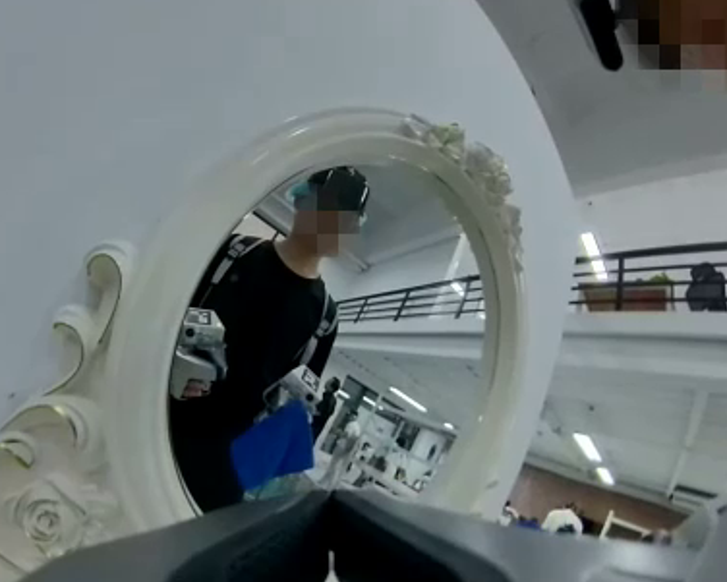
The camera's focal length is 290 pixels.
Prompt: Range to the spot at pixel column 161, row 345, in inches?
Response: Around 7.3 inches.

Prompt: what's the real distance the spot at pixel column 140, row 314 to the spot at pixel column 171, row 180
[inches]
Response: Just about 4.8 inches.

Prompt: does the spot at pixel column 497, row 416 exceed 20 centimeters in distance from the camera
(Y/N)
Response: Y

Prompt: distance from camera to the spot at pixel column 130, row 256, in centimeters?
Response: That's 18.6 centimeters.

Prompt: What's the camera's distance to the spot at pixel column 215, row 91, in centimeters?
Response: About 25.2 centimeters.

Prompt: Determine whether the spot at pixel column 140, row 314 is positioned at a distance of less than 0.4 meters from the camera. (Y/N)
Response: Y

